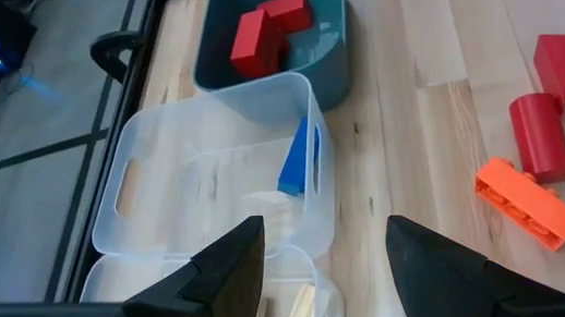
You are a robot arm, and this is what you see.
ok so point (x=413, y=245) and point (x=130, y=178), which one is further away from the camera in this shot
Point (x=130, y=178) sits farther back.
Camera distance of point (x=533, y=63) in metres?
Depth: 0.288 metres.
point (x=146, y=210) or point (x=47, y=16) nearer to camera
That would be point (x=146, y=210).
What distance separates point (x=358, y=153) from point (x=200, y=183) in metres?
0.174 metres or so.
Range to point (x=358, y=153) in metres?
Around 0.320 metres.
How far off is point (x=130, y=178) from point (x=47, y=16) in metres?
It comes to 3.792 metres.
What distance separates point (x=200, y=183) from the camera in metres?
I'd say 0.385 metres.
